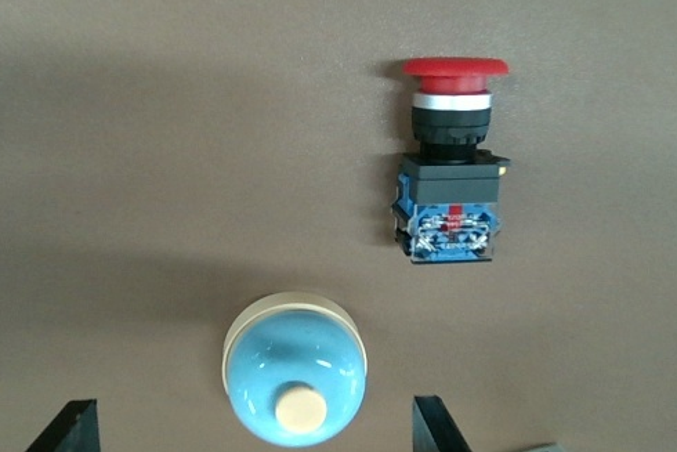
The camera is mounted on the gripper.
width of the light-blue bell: 2.3 in
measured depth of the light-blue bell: 8.3 in
